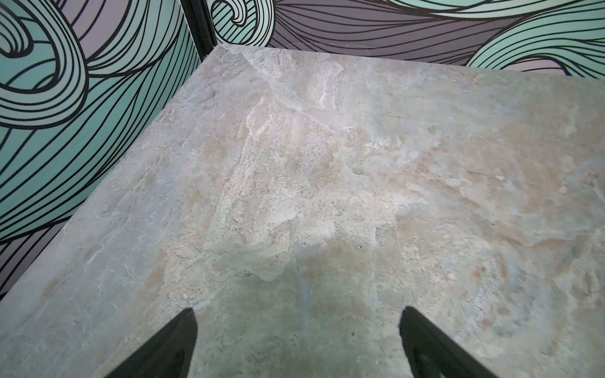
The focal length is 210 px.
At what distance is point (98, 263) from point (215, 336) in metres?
0.113

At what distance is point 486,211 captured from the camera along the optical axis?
0.626ft

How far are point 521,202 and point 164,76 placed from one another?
0.474 m

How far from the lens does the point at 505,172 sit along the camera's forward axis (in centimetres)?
21.4

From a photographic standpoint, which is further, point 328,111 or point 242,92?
point 242,92

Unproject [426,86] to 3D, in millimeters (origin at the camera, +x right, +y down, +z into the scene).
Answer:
(181, -142, 298)

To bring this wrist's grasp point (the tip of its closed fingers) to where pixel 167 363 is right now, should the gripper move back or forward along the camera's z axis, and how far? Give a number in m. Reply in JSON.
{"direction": "back", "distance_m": 0.022}

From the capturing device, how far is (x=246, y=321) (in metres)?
0.145

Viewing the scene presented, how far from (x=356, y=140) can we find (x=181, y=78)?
0.327m

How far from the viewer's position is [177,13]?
33.7cm

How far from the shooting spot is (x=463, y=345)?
0.137 m

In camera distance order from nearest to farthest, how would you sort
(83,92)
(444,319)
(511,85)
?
(444,319) < (83,92) < (511,85)

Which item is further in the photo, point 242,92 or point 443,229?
point 242,92

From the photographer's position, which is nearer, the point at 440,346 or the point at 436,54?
the point at 440,346

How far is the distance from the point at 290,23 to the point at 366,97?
0.194 metres

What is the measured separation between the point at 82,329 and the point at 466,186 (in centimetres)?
33.0

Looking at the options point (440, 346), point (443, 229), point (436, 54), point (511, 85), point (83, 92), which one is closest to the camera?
point (440, 346)

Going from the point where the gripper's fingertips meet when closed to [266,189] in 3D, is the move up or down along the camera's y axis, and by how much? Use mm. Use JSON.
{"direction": "up", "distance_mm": 55}

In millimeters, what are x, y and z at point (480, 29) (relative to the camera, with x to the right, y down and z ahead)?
(270, -228, 313)

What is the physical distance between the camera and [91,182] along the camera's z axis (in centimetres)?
25.4

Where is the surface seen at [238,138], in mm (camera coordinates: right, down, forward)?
(-69, -60, 244)

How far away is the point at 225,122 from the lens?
25.9 centimetres

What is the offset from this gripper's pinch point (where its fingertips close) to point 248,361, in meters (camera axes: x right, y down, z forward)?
(-0.030, 0.047, 0.039)

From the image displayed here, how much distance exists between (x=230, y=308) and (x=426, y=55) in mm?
434

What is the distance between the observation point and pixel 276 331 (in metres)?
0.142

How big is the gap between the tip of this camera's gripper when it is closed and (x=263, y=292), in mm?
68

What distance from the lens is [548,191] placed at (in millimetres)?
202
